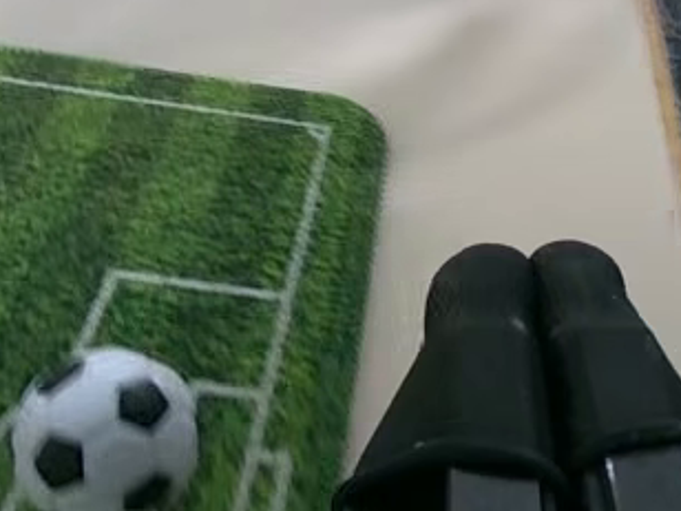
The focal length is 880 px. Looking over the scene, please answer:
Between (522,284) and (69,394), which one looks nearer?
(522,284)

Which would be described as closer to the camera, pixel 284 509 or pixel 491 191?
pixel 284 509

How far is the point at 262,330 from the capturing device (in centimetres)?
15.8

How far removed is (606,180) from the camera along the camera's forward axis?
0.637 ft

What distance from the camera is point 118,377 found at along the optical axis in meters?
0.12

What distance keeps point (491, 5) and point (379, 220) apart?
3.72 inches

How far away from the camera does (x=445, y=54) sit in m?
0.22

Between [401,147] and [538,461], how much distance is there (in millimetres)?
140

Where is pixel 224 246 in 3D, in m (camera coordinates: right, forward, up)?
(-0.021, 0.171, 0.002)

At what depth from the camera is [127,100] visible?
7.88 inches

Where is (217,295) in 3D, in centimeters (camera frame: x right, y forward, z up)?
(-2.1, 16.3, -0.7)

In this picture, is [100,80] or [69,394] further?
[100,80]

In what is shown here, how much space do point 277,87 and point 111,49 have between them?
4.0 cm

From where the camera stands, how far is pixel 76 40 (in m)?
0.22

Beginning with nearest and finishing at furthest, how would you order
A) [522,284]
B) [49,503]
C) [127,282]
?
[522,284]
[49,503]
[127,282]

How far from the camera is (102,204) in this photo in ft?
0.58

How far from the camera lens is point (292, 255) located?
0.17 metres

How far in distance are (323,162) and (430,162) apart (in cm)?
2.3

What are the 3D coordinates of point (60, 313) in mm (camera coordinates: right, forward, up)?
(-46, 157, -10)

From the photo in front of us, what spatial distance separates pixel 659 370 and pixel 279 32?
0.17 metres

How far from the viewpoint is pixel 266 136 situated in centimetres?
19.5

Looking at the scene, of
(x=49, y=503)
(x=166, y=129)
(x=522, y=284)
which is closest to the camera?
(x=522, y=284)

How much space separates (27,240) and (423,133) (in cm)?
8.4
